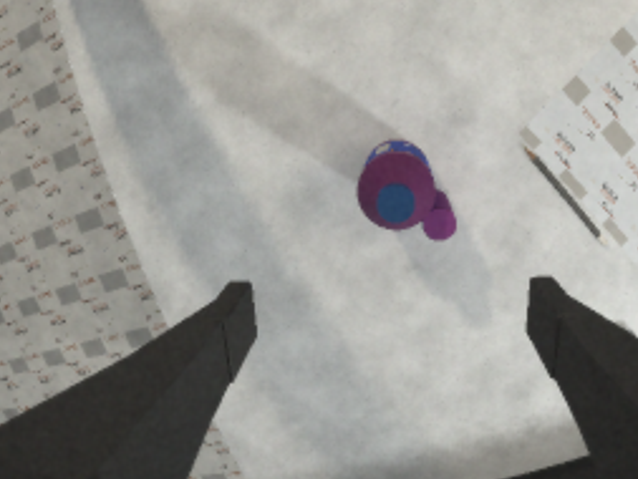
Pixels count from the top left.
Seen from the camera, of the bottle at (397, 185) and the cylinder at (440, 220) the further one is the cylinder.
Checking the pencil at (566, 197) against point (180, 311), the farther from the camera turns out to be point (180, 311).
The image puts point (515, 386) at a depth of 60.1cm.
